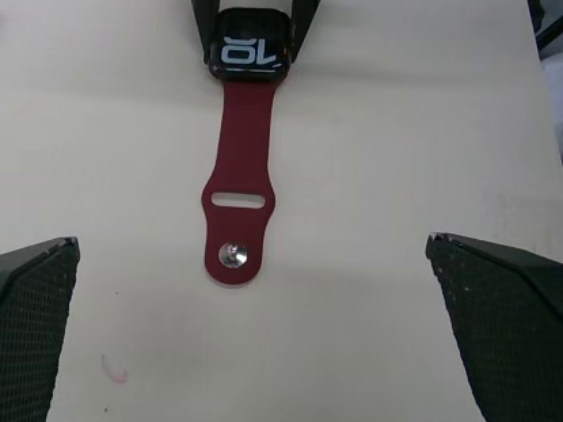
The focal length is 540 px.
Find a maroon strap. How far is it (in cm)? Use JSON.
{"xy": [240, 171], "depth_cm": 22.1}
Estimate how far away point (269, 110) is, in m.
0.238
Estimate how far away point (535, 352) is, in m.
0.071
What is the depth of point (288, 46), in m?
0.244
